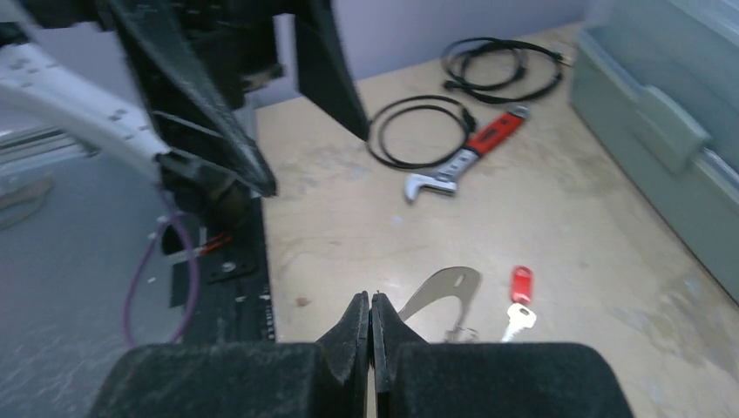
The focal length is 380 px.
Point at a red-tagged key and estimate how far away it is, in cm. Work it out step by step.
Pixel: (522, 279)
Opposite edges: (520, 303), (522, 266)
Size in pixels = sqrt((522 - 520)^2 + (303 - 266)^2) = 37 px
True size ≈ 4.5 cm
Depth = focal length * true size / size in pixels = 380 * 4.5 / 37 = 46.2 cm
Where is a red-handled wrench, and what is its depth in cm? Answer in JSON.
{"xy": [439, 178], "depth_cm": 53.6}
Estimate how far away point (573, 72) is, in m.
0.563
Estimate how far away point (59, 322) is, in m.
0.492
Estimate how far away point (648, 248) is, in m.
0.445
